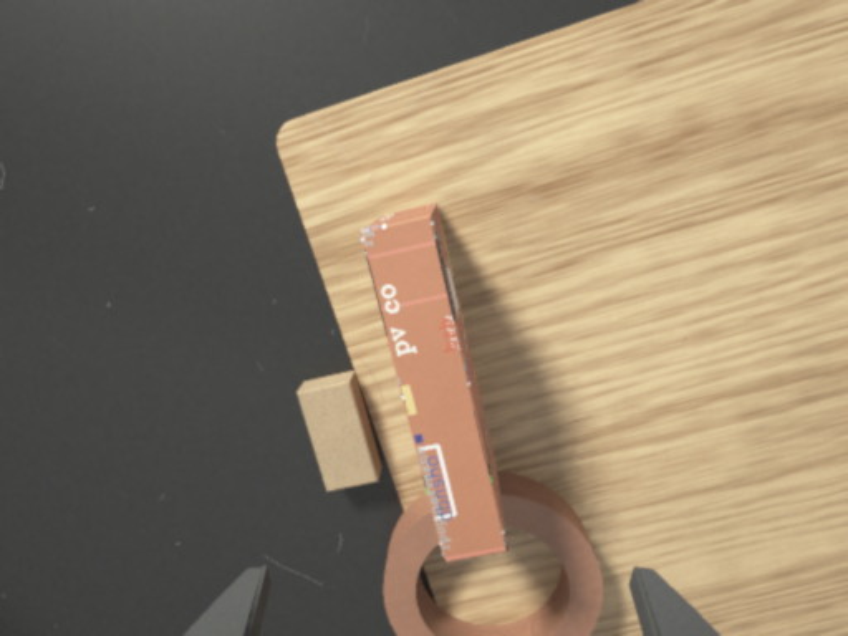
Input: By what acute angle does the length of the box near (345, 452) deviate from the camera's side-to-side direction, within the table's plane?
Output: 76 deg
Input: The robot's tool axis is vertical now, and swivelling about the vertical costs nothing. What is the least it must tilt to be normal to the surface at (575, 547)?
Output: 1 deg
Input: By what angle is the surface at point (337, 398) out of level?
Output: 0 deg
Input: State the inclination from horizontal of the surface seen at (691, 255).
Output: 0 deg
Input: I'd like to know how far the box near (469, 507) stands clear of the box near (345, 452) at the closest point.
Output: 3.2 cm
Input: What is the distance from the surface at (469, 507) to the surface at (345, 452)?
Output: 8.7 cm
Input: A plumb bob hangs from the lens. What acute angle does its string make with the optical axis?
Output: 14 deg
